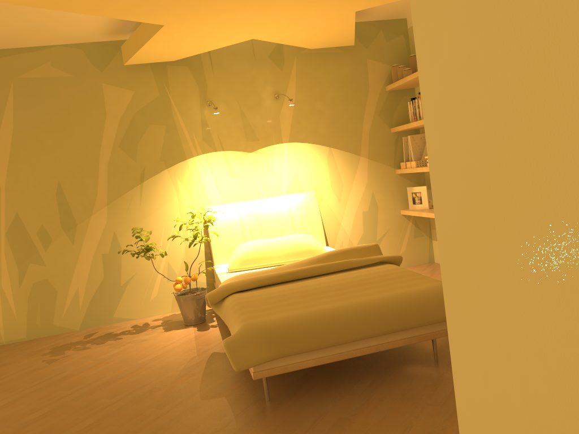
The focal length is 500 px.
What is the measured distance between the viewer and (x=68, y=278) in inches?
168

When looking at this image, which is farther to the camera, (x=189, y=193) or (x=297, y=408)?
(x=189, y=193)

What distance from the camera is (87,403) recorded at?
2728 mm

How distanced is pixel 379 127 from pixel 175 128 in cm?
192

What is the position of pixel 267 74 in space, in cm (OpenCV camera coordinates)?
(-20, -130, 455)

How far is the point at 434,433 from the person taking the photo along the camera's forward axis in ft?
6.45

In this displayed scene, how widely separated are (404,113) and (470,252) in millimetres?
4354

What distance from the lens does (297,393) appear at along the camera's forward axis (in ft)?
8.20

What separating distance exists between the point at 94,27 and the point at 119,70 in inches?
18.0

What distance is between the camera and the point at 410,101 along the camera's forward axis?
4.56m

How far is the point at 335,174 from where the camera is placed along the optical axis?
4.75 metres

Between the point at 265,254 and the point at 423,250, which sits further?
the point at 423,250

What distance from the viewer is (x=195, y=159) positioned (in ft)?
14.6

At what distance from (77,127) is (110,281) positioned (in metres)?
1.34

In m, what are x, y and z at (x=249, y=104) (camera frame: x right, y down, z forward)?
(-0.37, -1.02, 4.53)

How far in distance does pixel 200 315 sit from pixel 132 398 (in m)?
1.30

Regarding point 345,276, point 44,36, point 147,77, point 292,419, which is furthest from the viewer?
point 147,77

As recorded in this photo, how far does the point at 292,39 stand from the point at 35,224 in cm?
262

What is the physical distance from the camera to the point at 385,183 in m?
4.87

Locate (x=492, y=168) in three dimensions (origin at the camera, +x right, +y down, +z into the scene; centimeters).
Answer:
(26, -6, 65)

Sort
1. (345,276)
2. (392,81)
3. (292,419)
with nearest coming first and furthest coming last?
(292,419)
(345,276)
(392,81)

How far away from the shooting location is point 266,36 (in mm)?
3873
